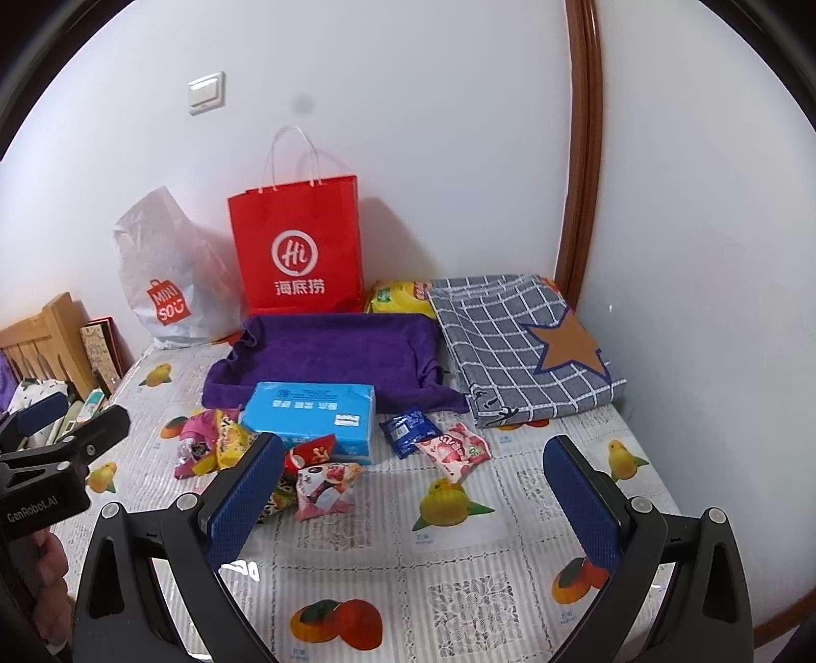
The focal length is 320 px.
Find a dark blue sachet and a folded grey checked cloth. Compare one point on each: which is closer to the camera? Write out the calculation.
Dark blue sachet: pixel (408, 429), depth ≈ 36.8 cm
Folded grey checked cloth: pixel (515, 337), depth ≈ 52.2 cm
Compare the depths: 36.8 < 52.2
Closer: dark blue sachet
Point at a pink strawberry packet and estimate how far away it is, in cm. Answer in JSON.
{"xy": [454, 449], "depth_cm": 34.1}
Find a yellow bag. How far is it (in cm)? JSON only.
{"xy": [398, 299], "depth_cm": 59.3}
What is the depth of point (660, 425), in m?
0.422
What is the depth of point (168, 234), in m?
0.388
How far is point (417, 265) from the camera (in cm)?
66.3
